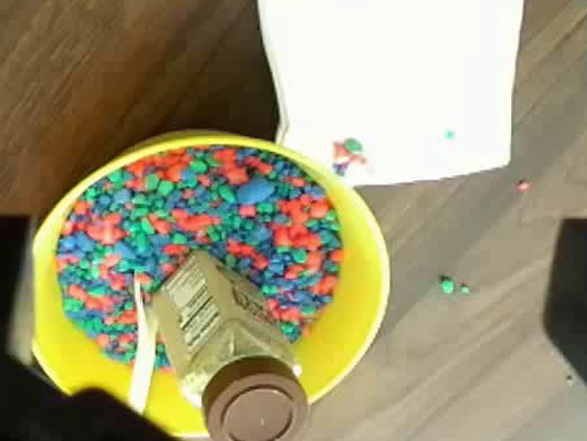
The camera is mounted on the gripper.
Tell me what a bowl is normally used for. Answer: A bowl is normally used for holding food or other loose items.
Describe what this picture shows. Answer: A yellow bowl filled with red, green and blue pebbles holds a brown-capped container and a white utensil, next to a white sheet-like item on a wooden surface with a few stray pebbles.
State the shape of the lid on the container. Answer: The lid is round.
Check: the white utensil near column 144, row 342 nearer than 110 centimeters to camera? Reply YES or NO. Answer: YES
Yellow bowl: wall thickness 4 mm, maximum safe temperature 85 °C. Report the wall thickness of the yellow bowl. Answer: The yellow bowl's wall thickness is 4 mm.
